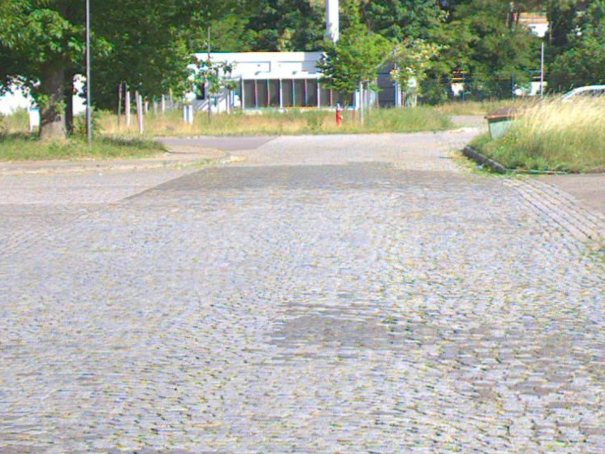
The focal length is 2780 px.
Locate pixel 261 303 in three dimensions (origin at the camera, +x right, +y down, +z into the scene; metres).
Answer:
(-0.29, 0.52, 19.18)

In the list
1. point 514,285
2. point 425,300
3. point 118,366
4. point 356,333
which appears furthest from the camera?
point 514,285

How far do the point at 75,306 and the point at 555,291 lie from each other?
3796 millimetres

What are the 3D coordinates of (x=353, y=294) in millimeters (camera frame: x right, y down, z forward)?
(367, 480, 19994)

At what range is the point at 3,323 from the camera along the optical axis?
18152 mm

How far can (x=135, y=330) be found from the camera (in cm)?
1728

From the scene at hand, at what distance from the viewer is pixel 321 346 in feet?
52.8

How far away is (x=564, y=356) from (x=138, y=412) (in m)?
3.57

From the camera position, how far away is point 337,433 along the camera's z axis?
1209 cm

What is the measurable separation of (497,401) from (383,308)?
5.07m

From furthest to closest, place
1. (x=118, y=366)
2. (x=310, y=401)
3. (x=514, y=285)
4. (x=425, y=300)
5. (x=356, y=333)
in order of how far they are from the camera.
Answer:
1. (x=514, y=285)
2. (x=425, y=300)
3. (x=356, y=333)
4. (x=118, y=366)
5. (x=310, y=401)

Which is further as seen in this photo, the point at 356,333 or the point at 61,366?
the point at 356,333

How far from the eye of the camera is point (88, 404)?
13485 millimetres

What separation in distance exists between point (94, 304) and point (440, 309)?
2453 millimetres

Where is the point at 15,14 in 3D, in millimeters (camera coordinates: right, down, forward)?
(-5756, -4247, 56094)

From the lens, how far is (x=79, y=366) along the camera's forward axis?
15.2m

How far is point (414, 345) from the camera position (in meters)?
16.3

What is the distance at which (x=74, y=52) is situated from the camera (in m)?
67.1

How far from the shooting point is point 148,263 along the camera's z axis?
23910mm

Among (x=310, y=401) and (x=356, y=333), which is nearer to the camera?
(x=310, y=401)

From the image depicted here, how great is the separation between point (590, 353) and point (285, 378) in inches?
92.9

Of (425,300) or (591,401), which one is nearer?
(591,401)

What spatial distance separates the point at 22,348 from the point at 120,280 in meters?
5.86
